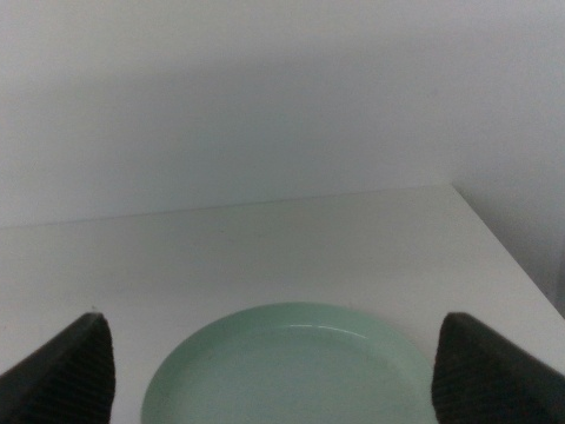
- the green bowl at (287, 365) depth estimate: 38 centimetres
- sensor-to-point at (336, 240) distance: 55 centimetres
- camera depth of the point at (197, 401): 35 centimetres
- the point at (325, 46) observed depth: 58 centimetres
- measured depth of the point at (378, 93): 61 centimetres
